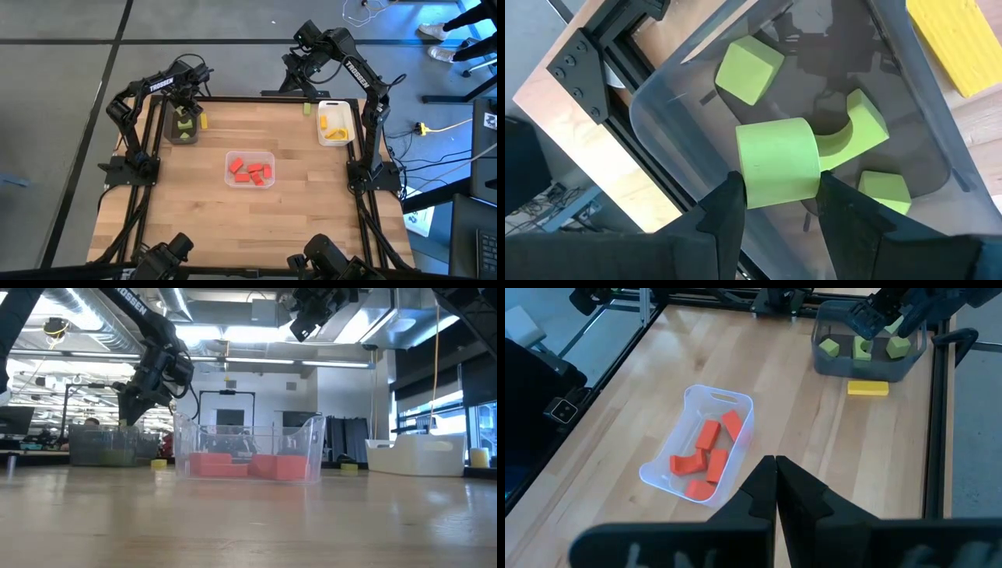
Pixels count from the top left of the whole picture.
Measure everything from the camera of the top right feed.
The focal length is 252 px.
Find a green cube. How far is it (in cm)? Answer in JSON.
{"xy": [747, 70], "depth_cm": 15.0}
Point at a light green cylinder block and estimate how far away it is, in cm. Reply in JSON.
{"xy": [776, 161], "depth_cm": 9.5}
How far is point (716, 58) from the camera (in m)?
0.18
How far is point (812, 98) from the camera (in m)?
0.18
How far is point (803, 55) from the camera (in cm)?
16.9
